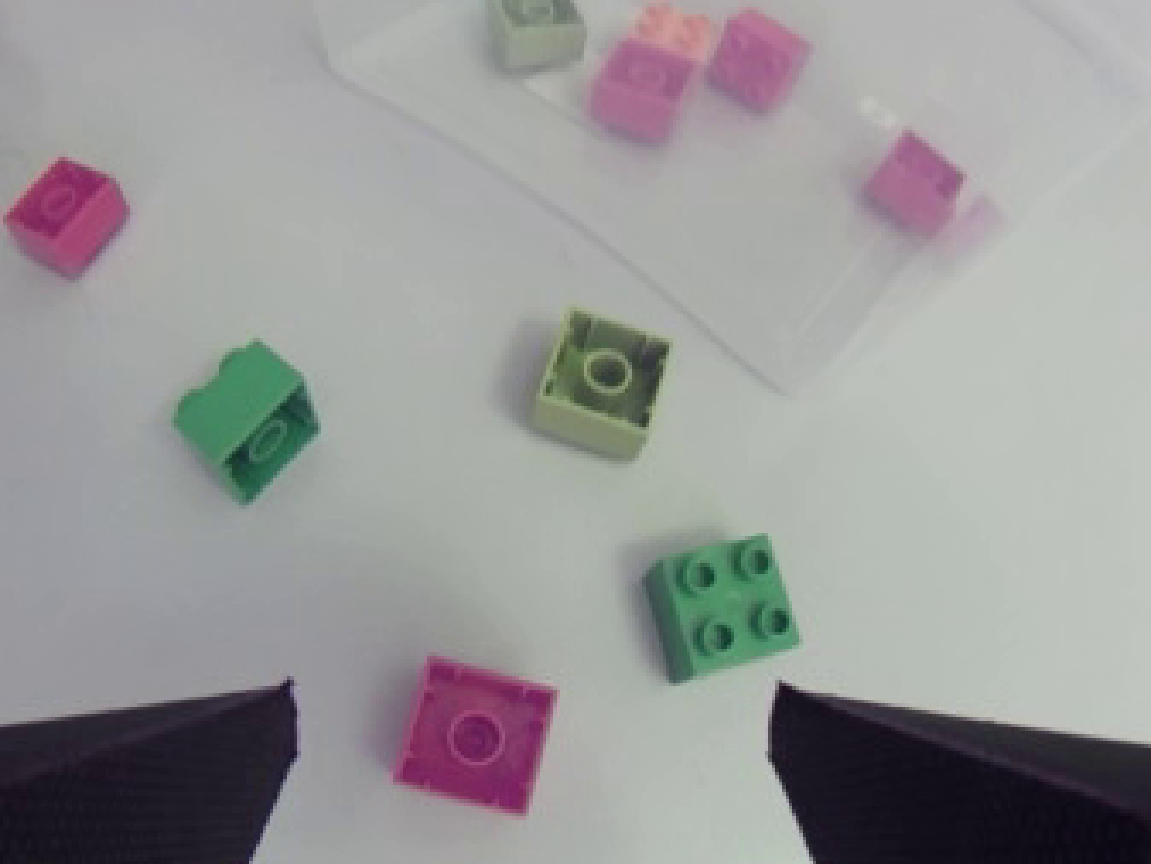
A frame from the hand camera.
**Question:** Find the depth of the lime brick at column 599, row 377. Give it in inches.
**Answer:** 8.4 in

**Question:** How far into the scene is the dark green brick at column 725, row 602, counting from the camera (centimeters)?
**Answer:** 19.3 cm

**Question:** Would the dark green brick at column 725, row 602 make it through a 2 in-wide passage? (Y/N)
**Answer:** Y

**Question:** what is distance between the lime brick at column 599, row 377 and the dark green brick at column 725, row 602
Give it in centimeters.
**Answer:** 7.1 cm

